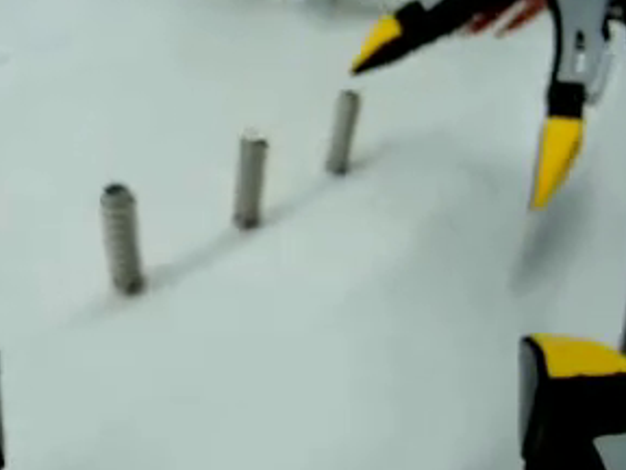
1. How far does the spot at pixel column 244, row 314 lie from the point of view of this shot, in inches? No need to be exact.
8 inches
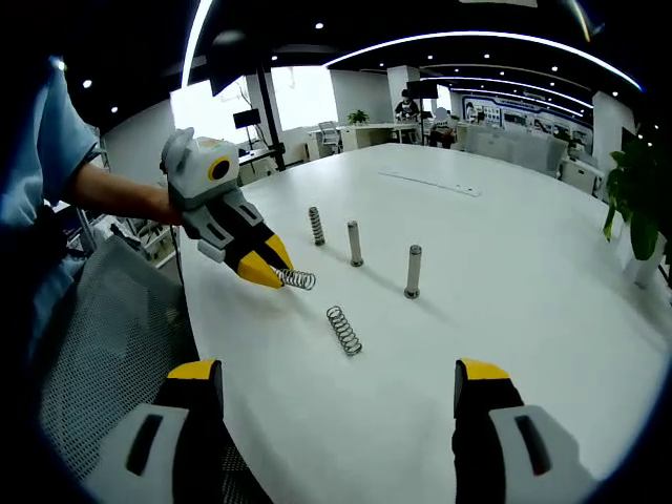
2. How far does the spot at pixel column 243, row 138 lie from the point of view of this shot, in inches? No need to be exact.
145 inches
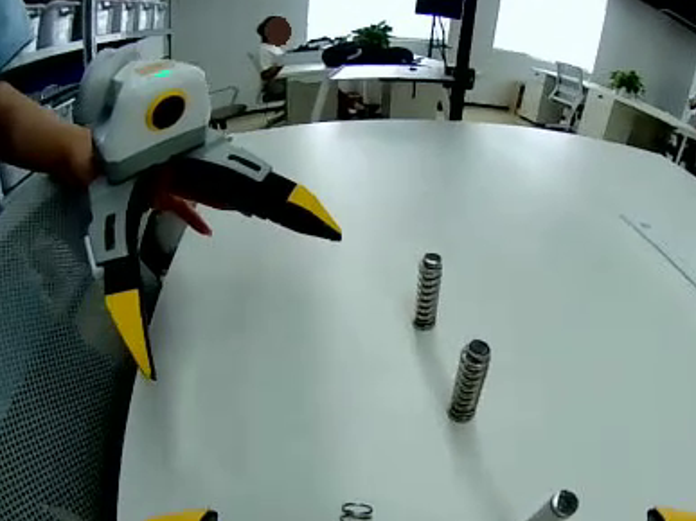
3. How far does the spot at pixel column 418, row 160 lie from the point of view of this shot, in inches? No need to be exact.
22 inches
